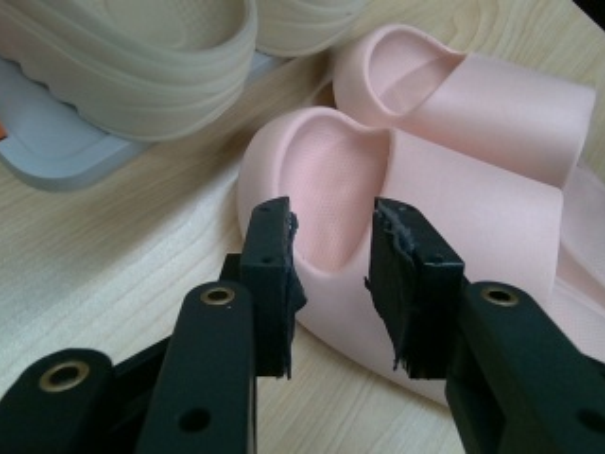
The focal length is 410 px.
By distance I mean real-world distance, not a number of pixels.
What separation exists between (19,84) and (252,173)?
0.114 m

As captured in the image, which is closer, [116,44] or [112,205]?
[116,44]

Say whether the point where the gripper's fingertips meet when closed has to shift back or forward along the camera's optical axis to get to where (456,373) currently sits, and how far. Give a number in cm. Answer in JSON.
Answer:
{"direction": "back", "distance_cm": 3.3}

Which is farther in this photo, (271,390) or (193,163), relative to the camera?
(193,163)

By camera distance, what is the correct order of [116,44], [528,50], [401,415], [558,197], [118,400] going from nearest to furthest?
1. [118,400]
2. [116,44]
3. [558,197]
4. [401,415]
5. [528,50]

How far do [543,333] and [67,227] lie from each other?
7.03 inches

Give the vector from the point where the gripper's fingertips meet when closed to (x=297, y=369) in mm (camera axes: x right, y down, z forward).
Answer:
(-9, 58, 74)

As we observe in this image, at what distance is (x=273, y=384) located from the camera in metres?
0.181

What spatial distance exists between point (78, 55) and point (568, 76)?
414 mm

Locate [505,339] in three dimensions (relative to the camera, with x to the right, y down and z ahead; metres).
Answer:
(0.032, 0.018, 0.065)

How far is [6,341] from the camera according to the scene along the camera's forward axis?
0.495ft

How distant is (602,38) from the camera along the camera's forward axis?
446 mm

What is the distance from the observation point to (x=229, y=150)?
0.724 ft

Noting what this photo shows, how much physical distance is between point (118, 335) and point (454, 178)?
15.5 cm

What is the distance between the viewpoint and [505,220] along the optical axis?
6.53 inches

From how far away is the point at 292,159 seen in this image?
19.2cm

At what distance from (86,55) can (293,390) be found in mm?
162

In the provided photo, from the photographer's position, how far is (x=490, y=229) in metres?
0.165

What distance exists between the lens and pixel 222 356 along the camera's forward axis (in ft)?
0.199

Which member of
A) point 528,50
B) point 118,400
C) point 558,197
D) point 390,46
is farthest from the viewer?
point 528,50

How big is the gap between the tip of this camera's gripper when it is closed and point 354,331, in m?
0.076

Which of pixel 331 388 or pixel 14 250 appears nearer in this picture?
pixel 14 250

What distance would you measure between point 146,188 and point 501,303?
0.549 feet

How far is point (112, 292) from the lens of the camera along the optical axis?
17.1 centimetres

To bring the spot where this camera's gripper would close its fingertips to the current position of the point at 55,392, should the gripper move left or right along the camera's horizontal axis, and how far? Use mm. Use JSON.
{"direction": "left", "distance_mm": 41}

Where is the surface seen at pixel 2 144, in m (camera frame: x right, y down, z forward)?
(-0.126, -0.035, 0.168)

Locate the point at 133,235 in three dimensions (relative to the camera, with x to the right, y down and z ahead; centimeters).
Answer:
(-7.7, 0.4, 18.4)
